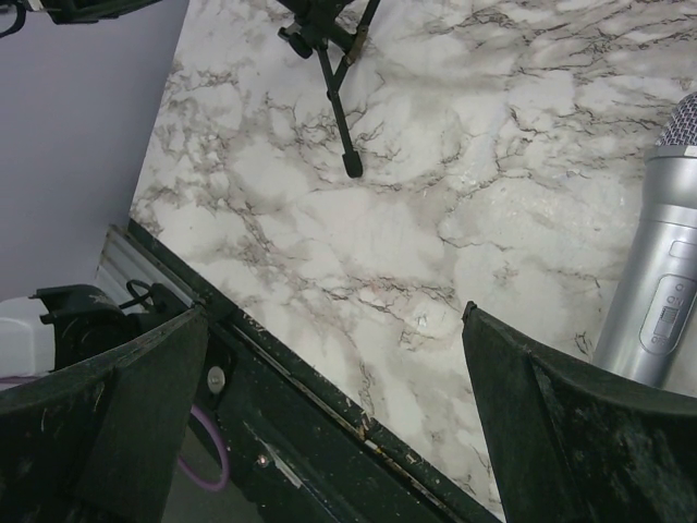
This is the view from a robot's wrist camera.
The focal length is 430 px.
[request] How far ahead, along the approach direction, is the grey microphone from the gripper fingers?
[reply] 19 millimeters.
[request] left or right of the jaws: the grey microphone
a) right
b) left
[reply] a
